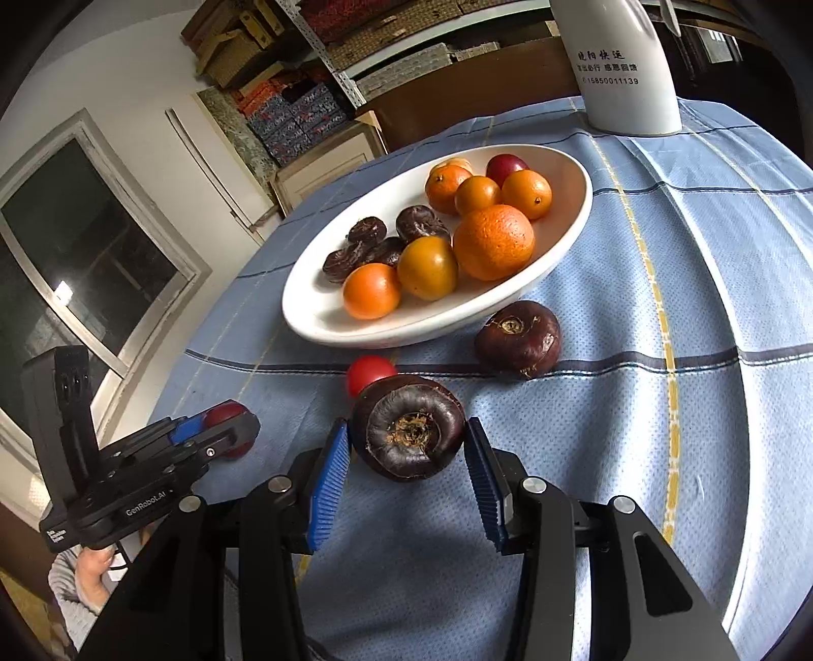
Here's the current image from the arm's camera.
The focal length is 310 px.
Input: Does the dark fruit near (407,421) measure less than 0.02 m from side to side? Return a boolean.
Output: false
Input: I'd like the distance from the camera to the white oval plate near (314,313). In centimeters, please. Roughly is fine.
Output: The white oval plate near (314,313) sits about 23 cm away.
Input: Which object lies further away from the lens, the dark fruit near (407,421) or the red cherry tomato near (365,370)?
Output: The red cherry tomato lies farther out.
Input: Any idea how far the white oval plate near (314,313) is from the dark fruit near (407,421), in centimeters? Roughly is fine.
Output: Approximately 15 cm.
